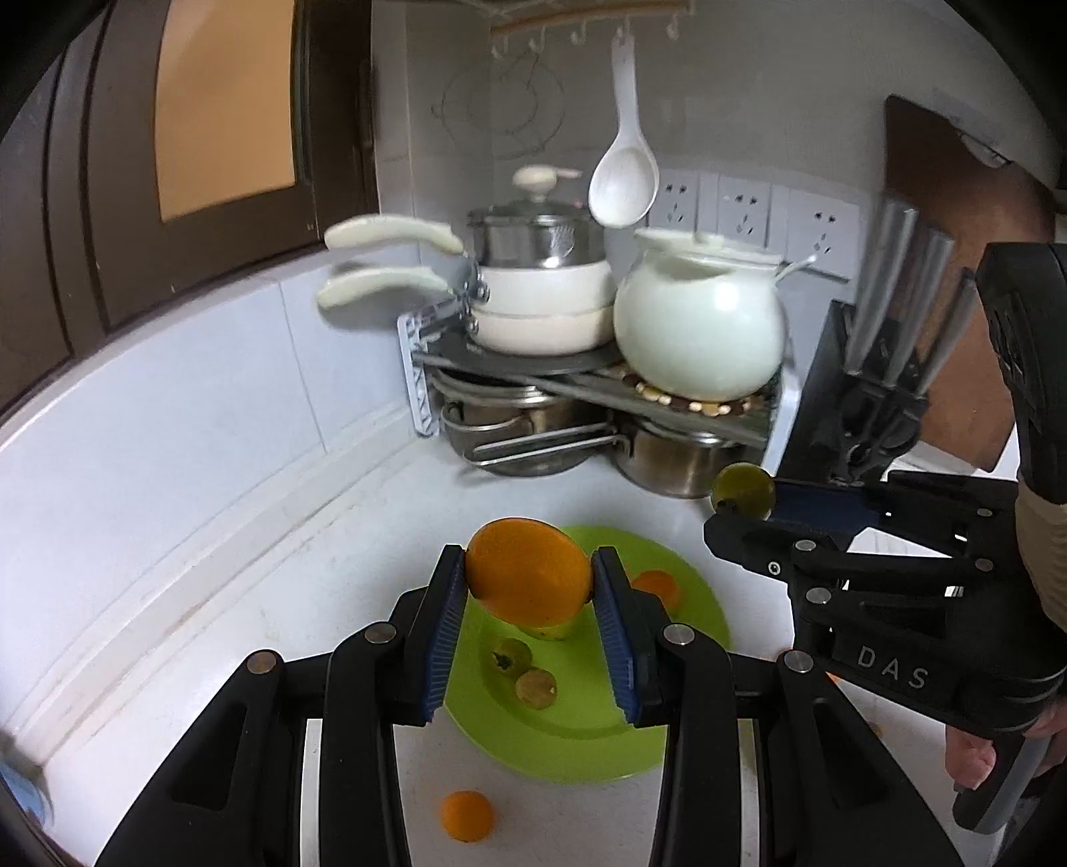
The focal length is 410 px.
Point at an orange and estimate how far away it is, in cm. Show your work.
Position in the image: (529, 573)
Opposite edges: (469, 543), (585, 604)
Apparent span = √((585 − 469)² + (604 − 543)²) = 131 px
True span ≈ 3.5 cm
Depth = focal length × true span / apparent span = 410 × 3.5 / 131 = 11.0 cm
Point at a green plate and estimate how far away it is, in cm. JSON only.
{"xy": [694, 601], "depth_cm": 29.2}
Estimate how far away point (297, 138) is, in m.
0.30
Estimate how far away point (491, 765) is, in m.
0.21
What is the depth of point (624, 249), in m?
0.45
